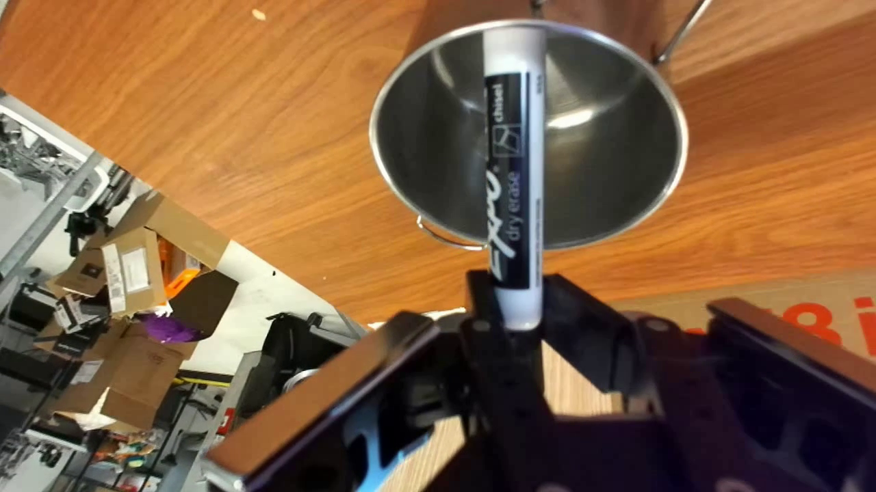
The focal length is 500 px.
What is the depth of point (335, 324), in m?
2.49
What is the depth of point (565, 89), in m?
0.21
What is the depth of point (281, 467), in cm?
8.0
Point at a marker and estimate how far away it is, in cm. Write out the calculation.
Location: (512, 43)
Edges: (486, 178), (543, 178)
Size in the image = 543 - 486 = 57 px
Real size: about 1.6 cm
Depth = focal length * real size / size in the image = 500 * 1.6 / 57 = 14.0 cm
